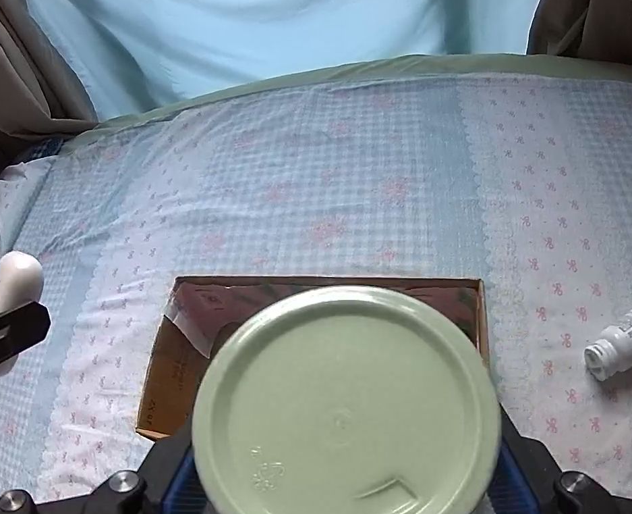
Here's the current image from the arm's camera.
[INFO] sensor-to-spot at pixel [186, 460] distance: 80 millimeters
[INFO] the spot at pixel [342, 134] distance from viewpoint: 631 millimeters
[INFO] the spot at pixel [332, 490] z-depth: 74 millimeters
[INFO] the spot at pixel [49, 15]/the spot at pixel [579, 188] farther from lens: The spot at pixel [49, 15]
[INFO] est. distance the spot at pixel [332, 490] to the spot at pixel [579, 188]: 533 millimeters
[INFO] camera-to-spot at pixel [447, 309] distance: 376 millimeters
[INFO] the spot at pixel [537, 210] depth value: 460 millimeters
